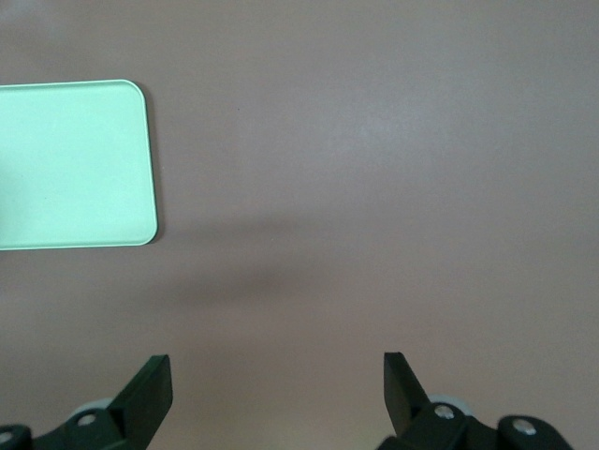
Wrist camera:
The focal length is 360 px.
Tell me the distance between the spot at pixel (185, 390) and the spot at pixel (439, 111). [mm]
643 mm.
Along the viewing direction, how far away is the spot at pixel (439, 111)? [mm]
560 mm.
What distance is there between the spot at pixel (390, 102) and the spot at pixel (63, 105)? [mm]
524 mm.
Find the distance between the spot at pixel (16, 357) and the spot at pixel (356, 41). [mm]
803 mm.
Say the depth of the spot at pixel (185, 390). [mm]
651 mm.
Give the depth of the spot at pixel (63, 105) relative to the camera. [mm]
579 mm.
